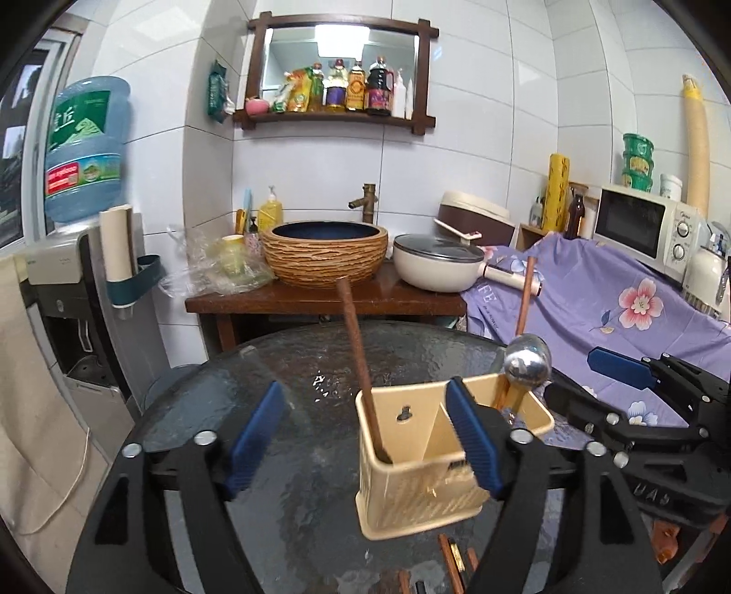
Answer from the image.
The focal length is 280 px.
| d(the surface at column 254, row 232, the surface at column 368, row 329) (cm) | 59.9 |
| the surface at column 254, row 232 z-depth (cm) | 92.0 |
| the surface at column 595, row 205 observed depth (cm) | 77.2 |
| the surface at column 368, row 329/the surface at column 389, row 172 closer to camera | surface at column 368, row 329 |
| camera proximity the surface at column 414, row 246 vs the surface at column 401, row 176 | surface at column 414, row 246 |
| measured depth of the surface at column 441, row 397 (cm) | 21.5 |
